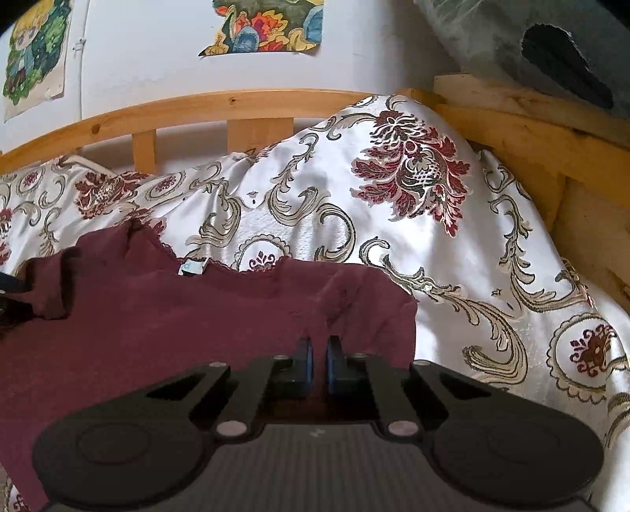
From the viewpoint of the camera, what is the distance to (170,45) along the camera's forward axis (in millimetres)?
390

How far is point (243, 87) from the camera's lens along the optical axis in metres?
0.470

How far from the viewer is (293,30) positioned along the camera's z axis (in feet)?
1.387

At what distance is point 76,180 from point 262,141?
372mm

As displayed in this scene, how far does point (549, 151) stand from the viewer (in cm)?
22.7

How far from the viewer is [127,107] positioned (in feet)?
1.278

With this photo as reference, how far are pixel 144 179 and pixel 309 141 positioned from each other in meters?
0.299

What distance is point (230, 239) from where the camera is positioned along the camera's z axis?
0.290 meters

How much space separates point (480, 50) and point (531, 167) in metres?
0.162

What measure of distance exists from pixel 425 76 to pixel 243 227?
0.528 meters

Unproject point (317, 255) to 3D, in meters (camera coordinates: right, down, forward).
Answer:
(-0.002, -0.017, 0.266)

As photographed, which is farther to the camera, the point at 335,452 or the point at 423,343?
the point at 423,343

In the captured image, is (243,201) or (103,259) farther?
(243,201)

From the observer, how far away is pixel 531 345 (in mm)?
161

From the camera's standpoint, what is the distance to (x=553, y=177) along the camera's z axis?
234mm

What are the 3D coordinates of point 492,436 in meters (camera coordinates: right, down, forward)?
(0.037, 0.035, 0.047)

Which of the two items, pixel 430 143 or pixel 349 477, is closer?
pixel 349 477
